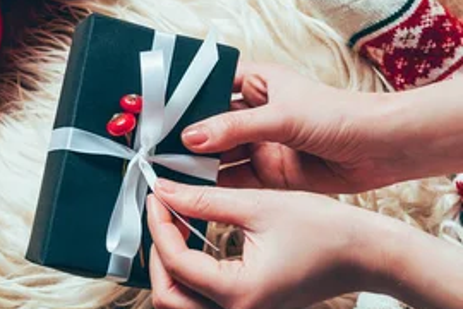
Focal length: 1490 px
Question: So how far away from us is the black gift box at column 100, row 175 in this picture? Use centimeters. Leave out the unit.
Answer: 82.1

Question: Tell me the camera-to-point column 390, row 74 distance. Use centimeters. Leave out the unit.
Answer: 95.1

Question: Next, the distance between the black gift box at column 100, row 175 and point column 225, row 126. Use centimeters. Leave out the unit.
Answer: 7.4

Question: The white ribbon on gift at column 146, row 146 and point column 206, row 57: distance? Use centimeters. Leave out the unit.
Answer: 6.0

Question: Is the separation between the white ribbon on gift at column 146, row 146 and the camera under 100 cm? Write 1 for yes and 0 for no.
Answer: 1

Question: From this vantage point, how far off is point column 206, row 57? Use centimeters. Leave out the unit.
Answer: 83.0

